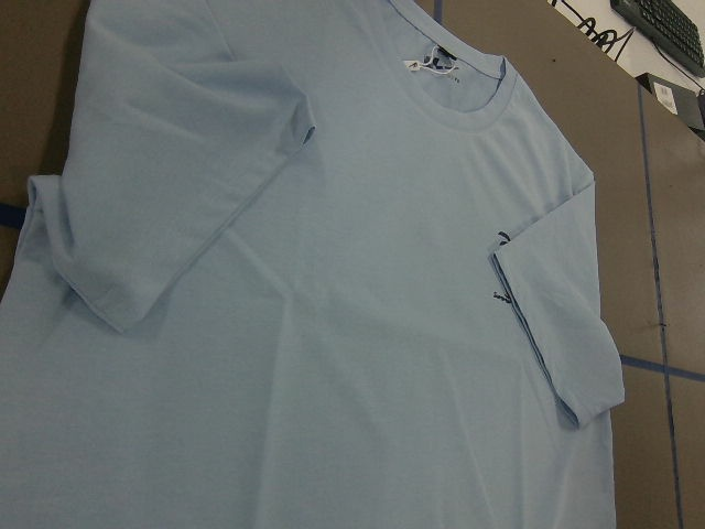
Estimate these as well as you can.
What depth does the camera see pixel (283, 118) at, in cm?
32.9 centimetres
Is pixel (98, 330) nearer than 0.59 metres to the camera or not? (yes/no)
yes
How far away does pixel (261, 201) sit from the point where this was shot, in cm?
31.0 centimetres
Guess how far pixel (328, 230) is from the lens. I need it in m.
0.336 metres
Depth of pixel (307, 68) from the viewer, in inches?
13.9 inches
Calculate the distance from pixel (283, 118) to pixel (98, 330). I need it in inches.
6.7 inches
